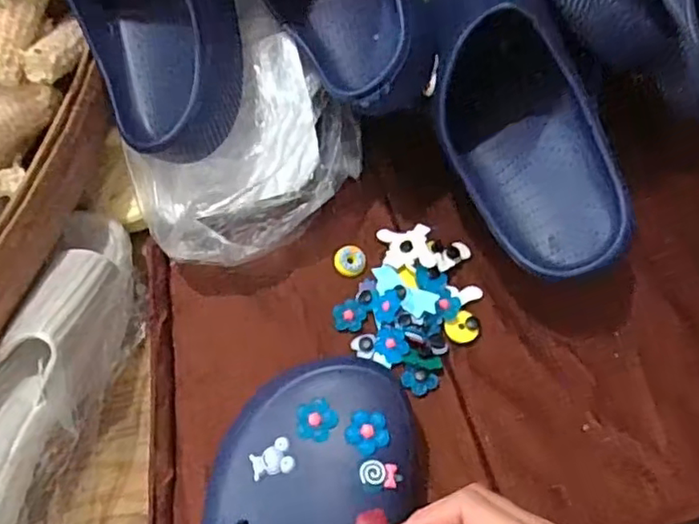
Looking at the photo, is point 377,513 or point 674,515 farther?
point 674,515

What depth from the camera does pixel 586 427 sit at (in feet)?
1.422

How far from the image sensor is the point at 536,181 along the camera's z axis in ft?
1.466

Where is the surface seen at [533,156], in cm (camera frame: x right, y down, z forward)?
(13.0, -7.4, 44.9)

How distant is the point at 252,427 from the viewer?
37.7 cm

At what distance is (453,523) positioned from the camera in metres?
0.318

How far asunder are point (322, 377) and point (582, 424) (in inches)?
7.36

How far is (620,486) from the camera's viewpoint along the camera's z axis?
417mm

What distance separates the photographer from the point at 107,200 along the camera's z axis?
0.506 metres

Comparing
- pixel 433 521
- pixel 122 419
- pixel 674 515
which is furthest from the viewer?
pixel 122 419

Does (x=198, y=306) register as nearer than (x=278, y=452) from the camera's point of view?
No

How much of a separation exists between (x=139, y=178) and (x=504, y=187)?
0.268 m

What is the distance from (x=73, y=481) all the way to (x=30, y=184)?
197 mm

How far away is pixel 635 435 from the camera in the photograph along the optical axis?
16.93 inches

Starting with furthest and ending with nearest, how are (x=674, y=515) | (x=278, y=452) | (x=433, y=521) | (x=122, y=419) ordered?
(x=122, y=419) > (x=674, y=515) > (x=278, y=452) > (x=433, y=521)

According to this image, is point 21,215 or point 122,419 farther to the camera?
point 122,419

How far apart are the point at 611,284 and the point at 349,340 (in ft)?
0.678

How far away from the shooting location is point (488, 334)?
18.51 inches

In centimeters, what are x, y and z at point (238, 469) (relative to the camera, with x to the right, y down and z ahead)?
(-6.4, 12.0, 36.7)

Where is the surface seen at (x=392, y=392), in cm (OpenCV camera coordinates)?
(2.6, 7.8, 38.2)

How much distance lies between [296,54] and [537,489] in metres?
0.347

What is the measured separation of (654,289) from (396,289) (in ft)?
0.651

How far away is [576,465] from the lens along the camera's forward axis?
0.422m
